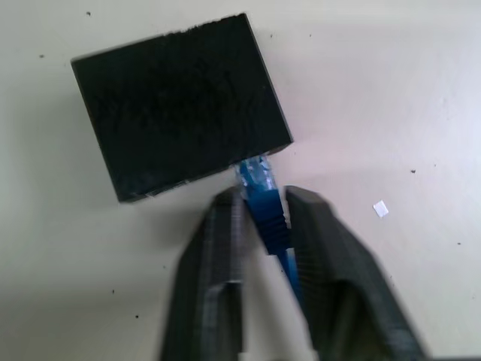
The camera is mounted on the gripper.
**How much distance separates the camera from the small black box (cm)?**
around 8.9cm

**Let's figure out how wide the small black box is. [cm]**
around 5.4cm

